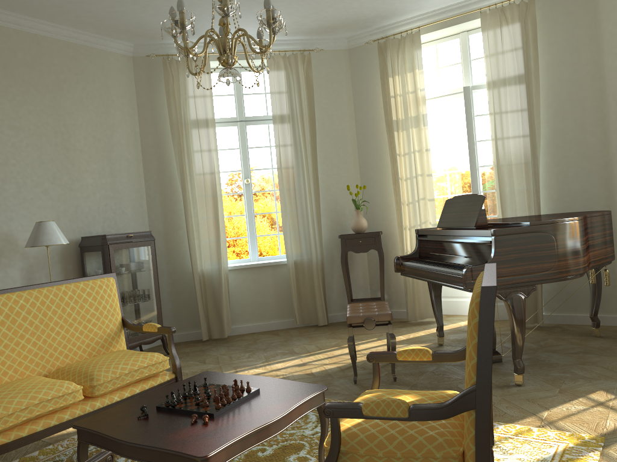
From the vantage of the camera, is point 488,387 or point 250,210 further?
point 250,210

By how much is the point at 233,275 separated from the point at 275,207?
1.08m

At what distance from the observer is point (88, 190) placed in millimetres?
5831

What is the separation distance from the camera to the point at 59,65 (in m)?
5.64

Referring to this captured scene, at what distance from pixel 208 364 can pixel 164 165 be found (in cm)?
255

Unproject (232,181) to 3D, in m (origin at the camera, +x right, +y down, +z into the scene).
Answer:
(-0.99, -0.64, 6.95)

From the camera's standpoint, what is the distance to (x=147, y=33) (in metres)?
6.03

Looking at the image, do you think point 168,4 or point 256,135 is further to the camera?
point 256,135

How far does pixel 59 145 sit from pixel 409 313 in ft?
14.2

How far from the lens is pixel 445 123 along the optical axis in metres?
6.56

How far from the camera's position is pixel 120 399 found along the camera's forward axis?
318 centimetres

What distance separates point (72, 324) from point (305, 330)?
3.41 metres

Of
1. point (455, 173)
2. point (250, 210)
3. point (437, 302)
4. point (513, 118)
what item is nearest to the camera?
point (437, 302)

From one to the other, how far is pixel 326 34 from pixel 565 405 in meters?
4.95

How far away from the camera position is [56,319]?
345cm

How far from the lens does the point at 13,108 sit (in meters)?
5.22

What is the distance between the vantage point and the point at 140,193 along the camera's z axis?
252 inches

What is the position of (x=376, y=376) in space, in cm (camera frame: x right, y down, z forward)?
(32, 67, 248)

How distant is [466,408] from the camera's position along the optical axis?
1713mm

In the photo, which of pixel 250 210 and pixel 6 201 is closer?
pixel 6 201

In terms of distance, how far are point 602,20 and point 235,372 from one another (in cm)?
489

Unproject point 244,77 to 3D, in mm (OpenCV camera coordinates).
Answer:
(-829, -2000, 6968)

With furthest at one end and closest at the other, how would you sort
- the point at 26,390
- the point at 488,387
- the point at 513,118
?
the point at 513,118 > the point at 26,390 > the point at 488,387
